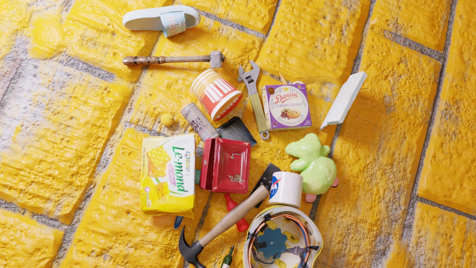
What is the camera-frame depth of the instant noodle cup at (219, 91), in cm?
105.9
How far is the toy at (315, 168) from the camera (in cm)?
107.2
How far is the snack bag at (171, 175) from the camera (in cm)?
99.2
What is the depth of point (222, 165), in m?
0.953
